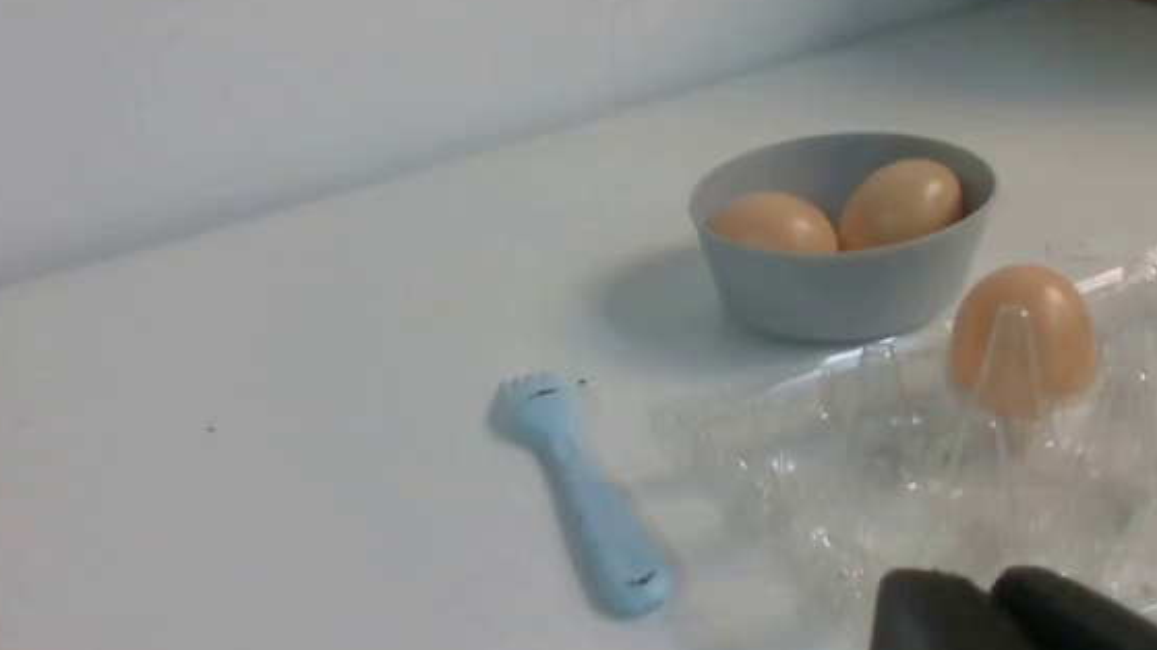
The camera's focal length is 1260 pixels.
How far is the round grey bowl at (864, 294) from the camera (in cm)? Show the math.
Actual span ≈ 11.0 cm
Edges: (700, 237), (980, 237)
Apparent span = 980 − 700 = 280 px
Depth = focal length × actual span / apparent span = 1260 × 11.0 / 280 = 49.5 cm
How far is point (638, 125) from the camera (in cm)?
80.7
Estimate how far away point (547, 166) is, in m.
0.775
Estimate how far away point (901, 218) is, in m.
0.515
